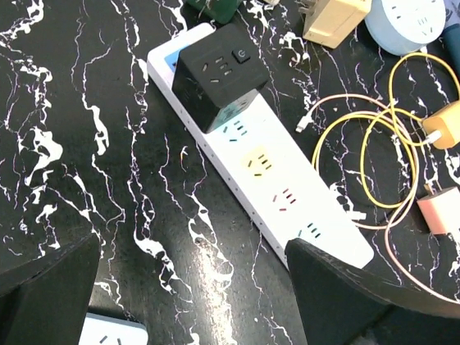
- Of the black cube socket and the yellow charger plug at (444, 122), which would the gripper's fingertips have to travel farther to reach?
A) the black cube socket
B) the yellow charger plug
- B)
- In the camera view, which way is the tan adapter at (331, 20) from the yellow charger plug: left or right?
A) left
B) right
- A)
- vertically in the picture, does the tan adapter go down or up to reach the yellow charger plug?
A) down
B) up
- A)
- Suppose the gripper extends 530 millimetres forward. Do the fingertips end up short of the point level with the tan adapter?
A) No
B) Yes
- A)
